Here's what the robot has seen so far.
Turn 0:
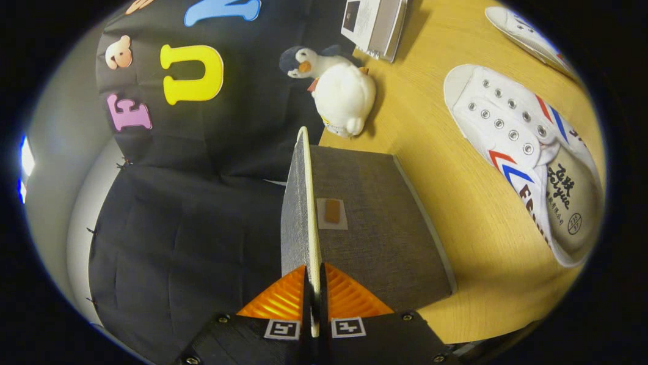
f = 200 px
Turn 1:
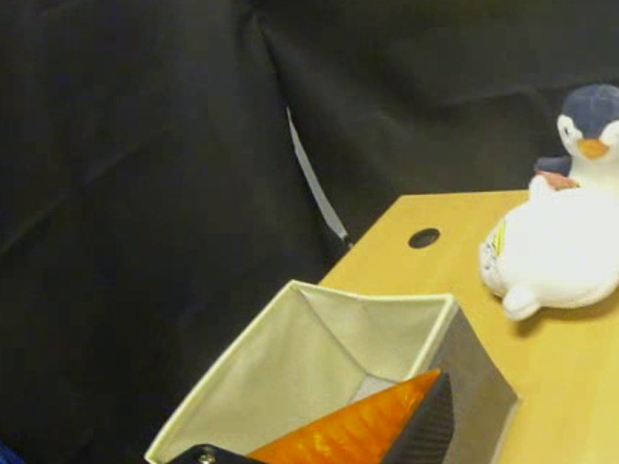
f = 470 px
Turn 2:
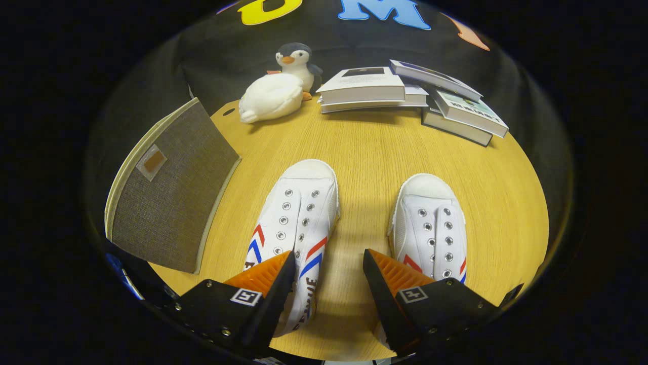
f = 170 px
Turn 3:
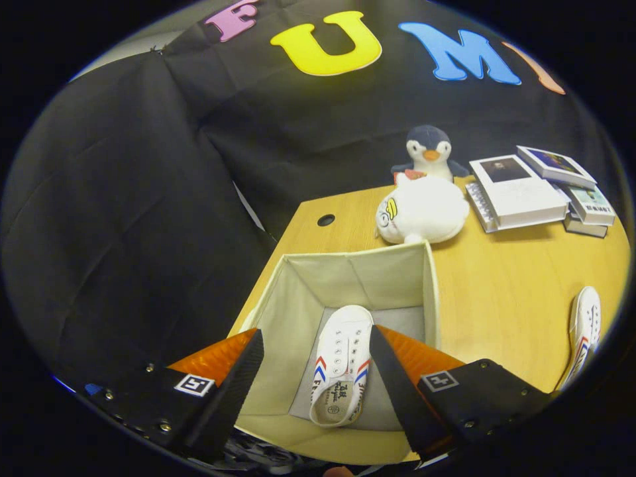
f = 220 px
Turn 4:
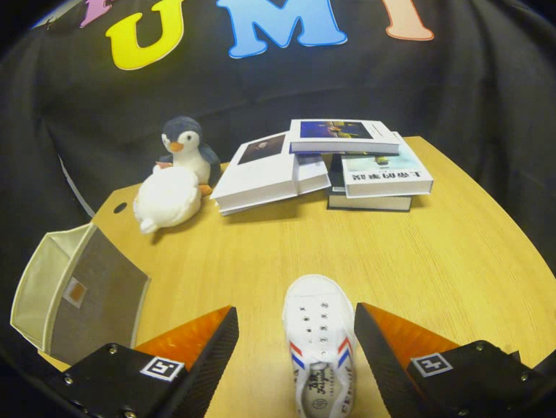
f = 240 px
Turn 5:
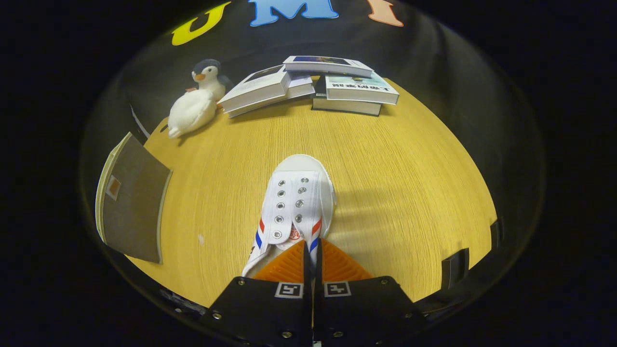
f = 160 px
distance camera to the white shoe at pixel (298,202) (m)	0.170
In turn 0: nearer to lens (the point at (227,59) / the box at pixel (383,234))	box at pixel (383,234)
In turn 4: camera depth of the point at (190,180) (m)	0.516
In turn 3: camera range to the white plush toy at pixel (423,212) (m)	0.367
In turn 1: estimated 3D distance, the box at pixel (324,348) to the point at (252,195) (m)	0.684
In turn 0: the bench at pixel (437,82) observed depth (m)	0.230
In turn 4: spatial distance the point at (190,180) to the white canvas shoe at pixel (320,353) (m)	0.466
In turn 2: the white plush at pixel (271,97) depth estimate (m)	0.306
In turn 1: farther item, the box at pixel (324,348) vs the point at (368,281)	point at (368,281)
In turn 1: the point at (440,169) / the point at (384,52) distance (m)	0.307
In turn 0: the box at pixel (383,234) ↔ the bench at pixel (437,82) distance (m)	0.259
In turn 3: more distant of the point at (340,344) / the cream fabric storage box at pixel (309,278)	cream fabric storage box at pixel (309,278)
